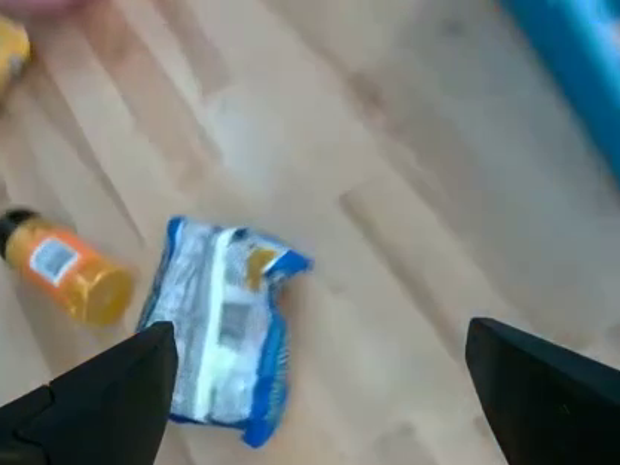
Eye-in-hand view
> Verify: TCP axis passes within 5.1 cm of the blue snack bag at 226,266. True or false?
False.
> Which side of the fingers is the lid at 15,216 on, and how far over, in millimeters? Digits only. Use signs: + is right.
-215
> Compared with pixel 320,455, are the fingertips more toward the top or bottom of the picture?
Top.
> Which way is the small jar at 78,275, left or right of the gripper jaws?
left
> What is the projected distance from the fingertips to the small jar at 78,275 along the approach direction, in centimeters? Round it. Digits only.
21
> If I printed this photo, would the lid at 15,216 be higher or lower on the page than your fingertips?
Higher.
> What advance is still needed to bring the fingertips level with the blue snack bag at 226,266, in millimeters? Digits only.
179
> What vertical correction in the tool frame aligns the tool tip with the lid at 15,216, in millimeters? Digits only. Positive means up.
-37
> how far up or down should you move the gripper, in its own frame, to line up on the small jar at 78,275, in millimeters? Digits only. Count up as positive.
-65
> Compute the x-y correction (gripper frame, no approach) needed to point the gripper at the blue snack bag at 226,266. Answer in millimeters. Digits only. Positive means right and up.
[-49, -48]
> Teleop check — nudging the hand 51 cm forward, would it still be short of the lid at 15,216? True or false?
False.
